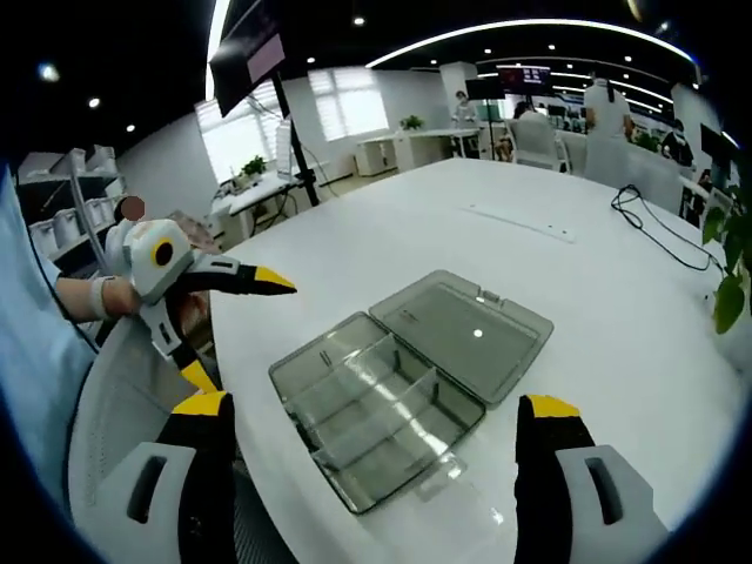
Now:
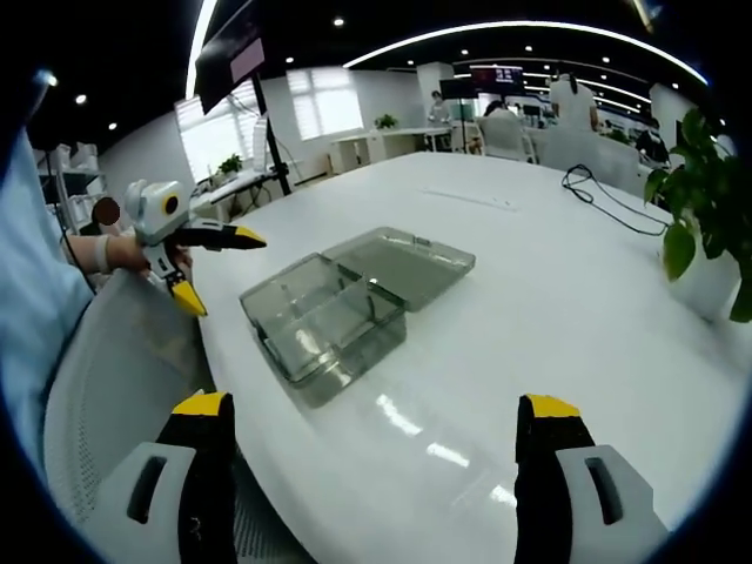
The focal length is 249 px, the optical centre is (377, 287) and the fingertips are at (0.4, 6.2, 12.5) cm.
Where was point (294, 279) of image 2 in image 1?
[335, 345]
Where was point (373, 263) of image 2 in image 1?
[434, 326]
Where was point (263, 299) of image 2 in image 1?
[300, 371]
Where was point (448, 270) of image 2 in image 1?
[524, 339]
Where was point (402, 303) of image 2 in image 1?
[482, 406]
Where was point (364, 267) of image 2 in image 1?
[425, 334]
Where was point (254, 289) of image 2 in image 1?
[286, 359]
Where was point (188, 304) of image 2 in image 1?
[200, 389]
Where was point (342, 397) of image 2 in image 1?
[401, 499]
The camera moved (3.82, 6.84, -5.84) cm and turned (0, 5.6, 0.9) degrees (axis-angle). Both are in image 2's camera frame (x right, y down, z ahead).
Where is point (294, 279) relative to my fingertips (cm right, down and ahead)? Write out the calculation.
Same point in image 1: (335, 345)
Lens distortion: small
Corrected for the turn = (335, 345) rotated by (0, -5.6, -0.9) degrees = (310, 347)
Parallax in y = 347 - 279 = 68 px
Pixels from centre = 347 - 287 = 60 px
Depth = (focal length * move down - pixels from centre * move ahead) / parallax = (249 * 6.84 - 60 * (-5.84)) / 68 = (1703.16 - (-350.4)) / 68 = 2053.56 / 68 = 30.2 cm
Right of the camera ~ -10.4 cm
Down from the camera ~ -1.0 cm
From the fingertips = (right, down, depth) - fingertips = (-10.4, -1.0, 30.2) - (0.4, 6.2, 12.5) = (-10.8, -7.2, 17.7) cm
Would closing now pinch that exact spot? no
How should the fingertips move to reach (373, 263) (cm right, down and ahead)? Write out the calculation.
Same point in image 1: (434, 326)
Lens distortion: small
Corrected for the turn = (434, 326) rotated by (0, -5.6, -0.9) degrees = (409, 325)
Parallax in y = 325 - 263 = 62 px
Pixels from centre = 325 - 287 = 38 px
Depth = (focal length * move down - pixels from centre * move ahead) / parallax = (249 * 6.84 - 38 * (-5.84)) / 62 = (1703.16 - (-221.92)) / 62 = 1925.08 / 62 = 31.0 cm
Right of the camera = (x - centre x) * depth / focal length = (373 - 377) * 31.0 / 249 = -0.5 cm
Down from the camera = (y - centre y) * depth / focal length = (263 - 287) * 31.0 / 249 = -3.0 cm
From the fingertips = (right, down, depth) - fingertips = (-0.5, -3.0, 31.0) - (0.4, 6.2, 12.5) = (-0.9, -9.2, 18.5) cm
Would closing now pinch that exact spot? no
